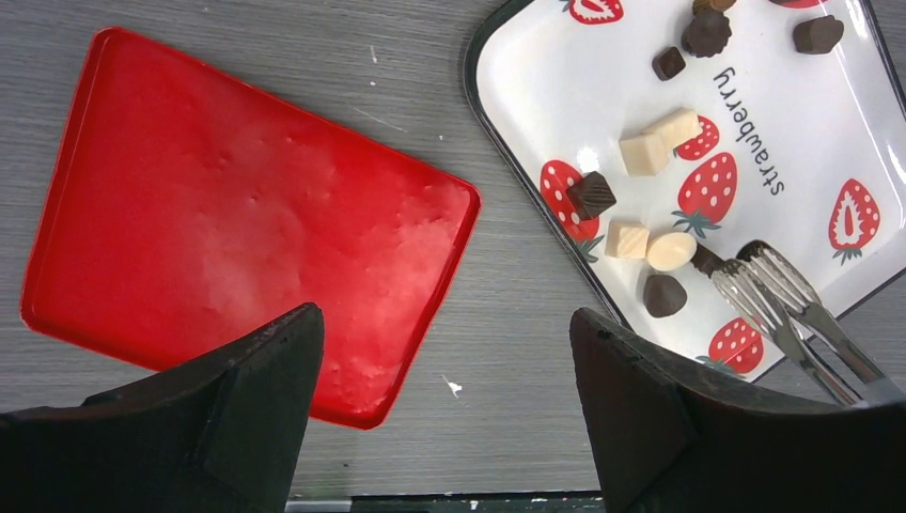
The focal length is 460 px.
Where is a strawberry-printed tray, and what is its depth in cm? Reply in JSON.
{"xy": [534, 75], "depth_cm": 30.8}
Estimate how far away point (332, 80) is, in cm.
29.4
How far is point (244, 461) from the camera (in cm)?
9.3
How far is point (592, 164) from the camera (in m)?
0.329
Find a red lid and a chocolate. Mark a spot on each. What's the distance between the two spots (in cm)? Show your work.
Red lid: pixel (235, 214), depth ≈ 30.4 cm
Chocolate: pixel (591, 195), depth ≈ 32.1 cm
Gap across the image ≈ 24.1 cm
Depth gap = 32.1 − 30.4 = 1.7 cm
Total distance = √(gap across the image² + depth gap²) = √(24.1² + 1.7²) = 24.2 cm
